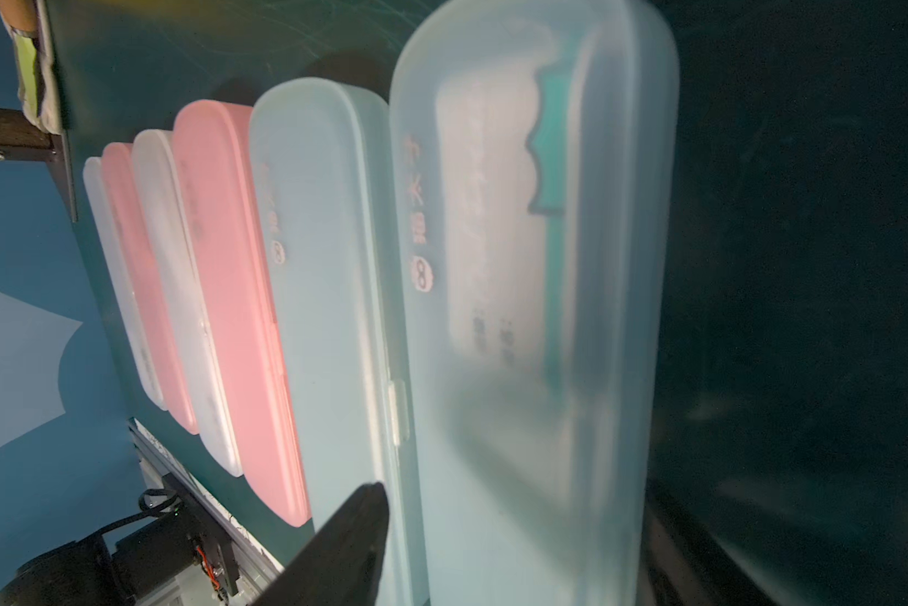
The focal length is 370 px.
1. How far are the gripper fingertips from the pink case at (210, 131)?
19.0 centimetres.
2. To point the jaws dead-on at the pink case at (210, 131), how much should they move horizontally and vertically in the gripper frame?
13.1 centimetres left, 7.5 centimetres up.
